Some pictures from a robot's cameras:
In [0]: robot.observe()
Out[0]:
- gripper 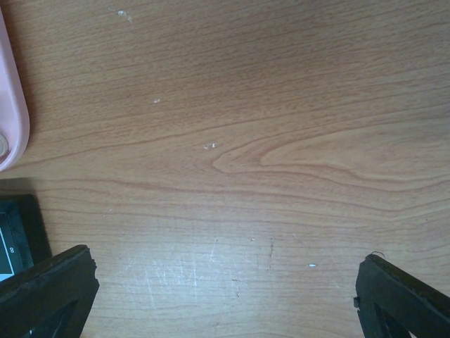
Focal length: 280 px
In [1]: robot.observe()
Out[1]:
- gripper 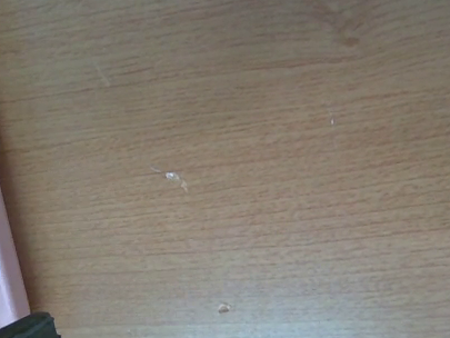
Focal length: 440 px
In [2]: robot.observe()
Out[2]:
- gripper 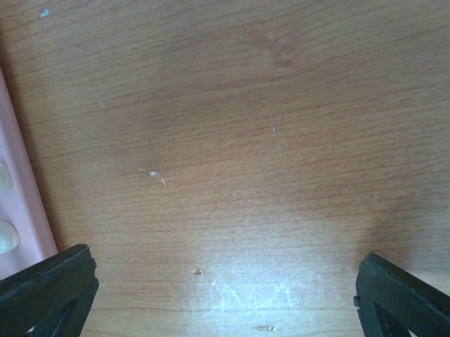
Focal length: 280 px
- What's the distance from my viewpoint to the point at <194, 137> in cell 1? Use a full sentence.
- The depth of the point at <194, 137> in cell 1 is 0.140 m.
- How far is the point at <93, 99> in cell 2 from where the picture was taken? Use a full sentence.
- The camera sees the point at <93, 99> in cell 2 at a depth of 0.120 m.
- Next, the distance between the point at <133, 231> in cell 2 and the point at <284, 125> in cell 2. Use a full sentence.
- In the real scene, the point at <133, 231> in cell 2 and the point at <284, 125> in cell 2 are separated by 0.085 m, point to point.
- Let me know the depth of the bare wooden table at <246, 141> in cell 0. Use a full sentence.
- The bare wooden table at <246, 141> in cell 0 has a depth from the camera of 0.148 m.
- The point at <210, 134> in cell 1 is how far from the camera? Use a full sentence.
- The camera's distance to the point at <210, 134> in cell 1 comes out to 0.138 m.
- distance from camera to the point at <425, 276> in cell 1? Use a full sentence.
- Seen from the camera, the point at <425, 276> in cell 1 lies at a depth of 0.122 m.
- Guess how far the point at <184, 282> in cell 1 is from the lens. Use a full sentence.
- The point at <184, 282> in cell 1 has a depth from the camera of 0.150 m.
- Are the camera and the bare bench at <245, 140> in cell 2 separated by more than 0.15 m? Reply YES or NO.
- NO
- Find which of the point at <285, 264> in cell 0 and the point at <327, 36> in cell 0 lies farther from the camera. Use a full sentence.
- Looking at the point at <285, 264> in cell 0 and the point at <327, 36> in cell 0, the one further back is the point at <285, 264> in cell 0.
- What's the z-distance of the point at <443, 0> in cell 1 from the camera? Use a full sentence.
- From the look of it, the point at <443, 0> in cell 1 is 0.110 m from the camera.
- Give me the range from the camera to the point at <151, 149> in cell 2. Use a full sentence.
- Relative to the camera, the point at <151, 149> in cell 2 sits at a depth of 0.117 m.
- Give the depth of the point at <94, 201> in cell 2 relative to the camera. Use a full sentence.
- Along the camera's viewing axis, the point at <94, 201> in cell 2 is 0.133 m out.
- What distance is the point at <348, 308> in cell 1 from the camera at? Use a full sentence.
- The camera depth at the point at <348, 308> in cell 1 is 0.132 m.
